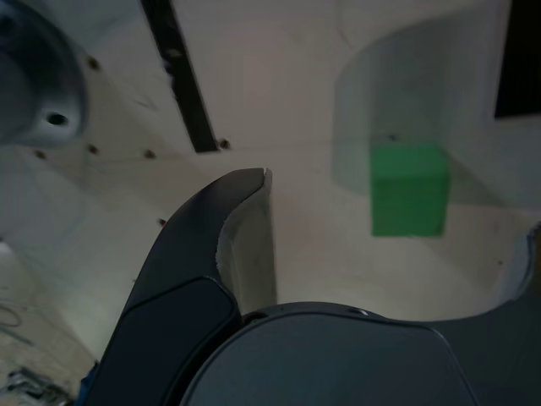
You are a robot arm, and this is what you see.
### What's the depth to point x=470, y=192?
20.7 cm

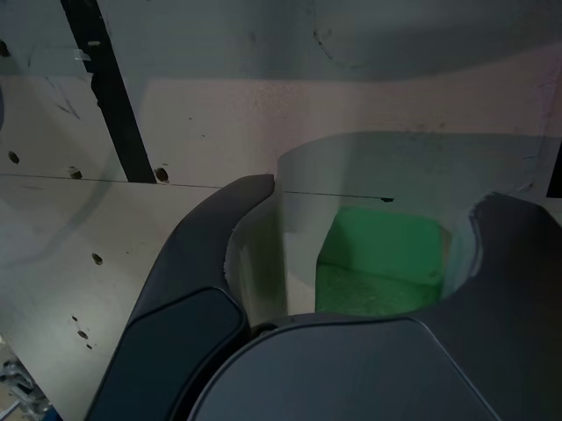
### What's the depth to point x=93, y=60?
15.7 cm

